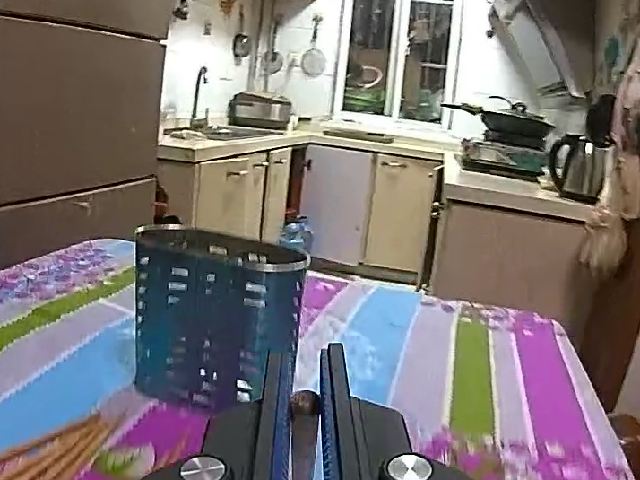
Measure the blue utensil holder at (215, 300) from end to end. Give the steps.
True size ≈ 15.4 cm
Opposite edges: (200, 409), (223, 234)
Size in pixels = √((223 − 200)² + (409 − 234)²) = 177 px
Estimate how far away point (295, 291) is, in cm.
41.8
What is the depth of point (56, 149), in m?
1.019
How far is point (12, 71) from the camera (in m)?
0.876
